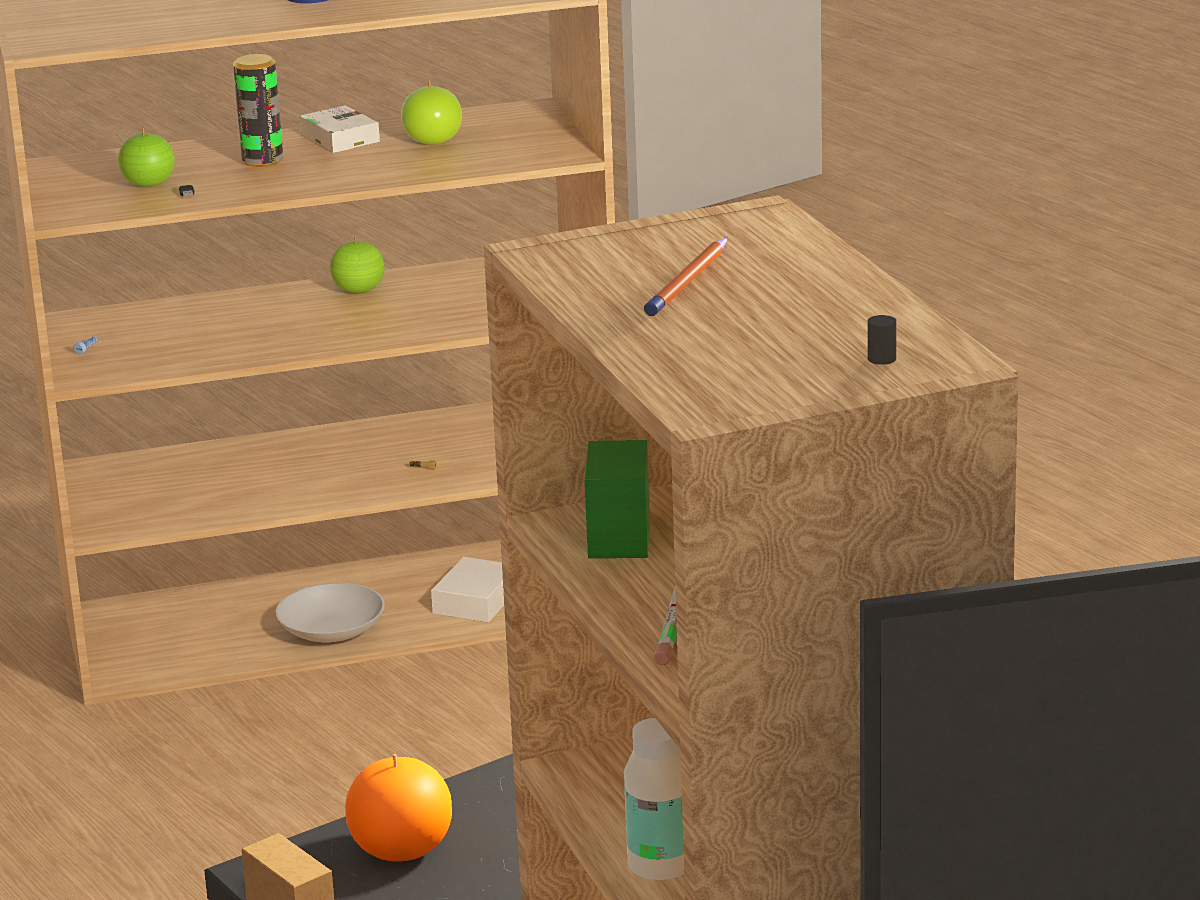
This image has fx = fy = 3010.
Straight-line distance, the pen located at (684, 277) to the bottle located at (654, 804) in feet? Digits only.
1.1
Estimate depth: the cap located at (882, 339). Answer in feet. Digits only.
5.6
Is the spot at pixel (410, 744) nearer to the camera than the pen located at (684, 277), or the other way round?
pen located at (684, 277)
